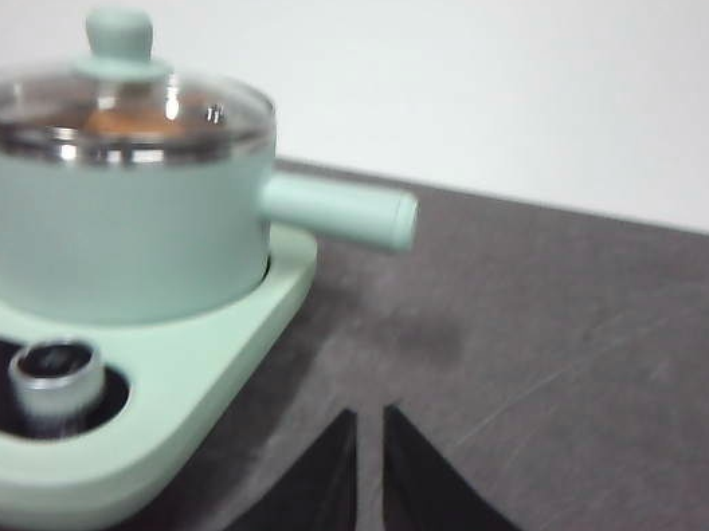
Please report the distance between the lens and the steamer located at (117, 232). From the lens, the steamer located at (117, 232) is about 27.6cm away.
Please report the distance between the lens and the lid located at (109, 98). From the lens, the lid located at (109, 98) is about 28.6cm away.
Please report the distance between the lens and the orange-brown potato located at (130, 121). From the lens, the orange-brown potato located at (130, 121) is about 27.4cm away.
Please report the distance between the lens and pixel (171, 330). From the lens, pixel (171, 330) is about 29.9cm away.
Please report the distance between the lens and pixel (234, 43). From the lens, pixel (234, 43) is about 72.4cm away.
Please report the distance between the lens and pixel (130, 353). From the lens, pixel (130, 353) is about 28.1cm away.
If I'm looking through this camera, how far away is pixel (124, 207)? Pixel (124, 207) sits 27.2cm from the camera.
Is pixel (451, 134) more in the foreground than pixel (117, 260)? no
